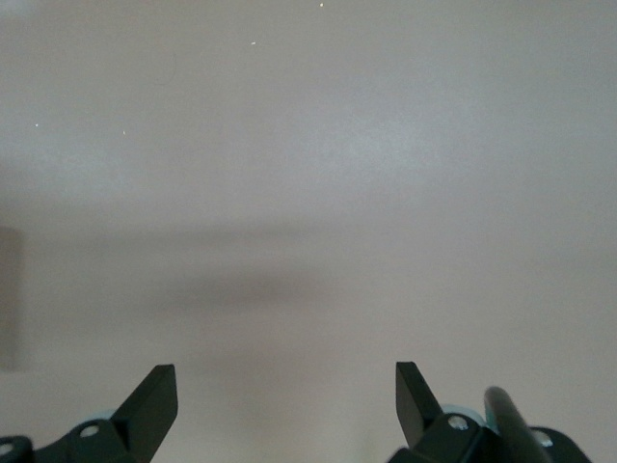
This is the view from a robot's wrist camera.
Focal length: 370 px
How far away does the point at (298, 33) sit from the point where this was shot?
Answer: About 55.3 cm
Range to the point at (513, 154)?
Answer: About 56.8 cm
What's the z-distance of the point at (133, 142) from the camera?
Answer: About 58.1 cm
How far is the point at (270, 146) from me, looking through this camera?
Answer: About 57.6 cm
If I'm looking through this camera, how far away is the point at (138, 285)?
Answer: About 61.2 cm
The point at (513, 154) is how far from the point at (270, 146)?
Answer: About 37.3 cm
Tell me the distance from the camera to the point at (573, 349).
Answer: About 60.6 cm
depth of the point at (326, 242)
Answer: About 59.4 cm
